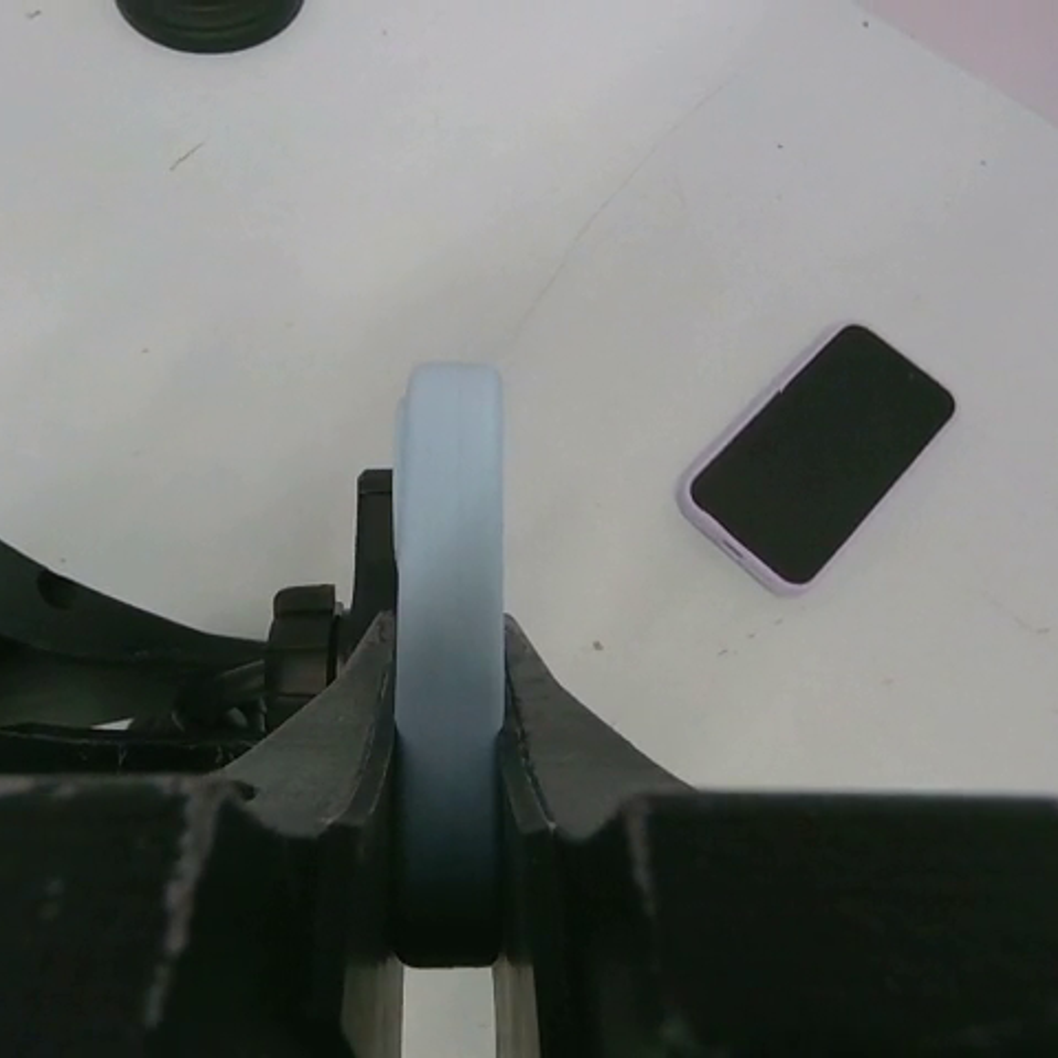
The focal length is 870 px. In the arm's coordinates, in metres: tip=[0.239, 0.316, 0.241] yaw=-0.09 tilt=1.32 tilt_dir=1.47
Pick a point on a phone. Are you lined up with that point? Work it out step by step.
Phone: at (794, 474)
Going straight down, the gripper lands at: (448, 632)
Gap right in the picture ≈ 0.171 m
Gap up in the picture ≈ 0.148 m
Picture right, in the arm's axes = (cos(yaw), sin(yaw)) = (cos(-0.09), sin(-0.09)) = (0.996, -0.090)
Picture up, in the arm's axes = (-sin(yaw), cos(yaw)) = (0.090, 0.996)
Move = gap right × picture right + gap up × picture up = 0.171 × (0.996, -0.090) + 0.148 × (0.090, 0.996) = (0.184, 0.132) m
New position = tip + move = (0.239, 0.316) + (0.184, 0.132) = (0.423, 0.448) m
Length of the move = √(0.184² + 0.132²) = 0.226 m
Lined up (within 0.02 m)? 0.226 ≥ 0.02, so no
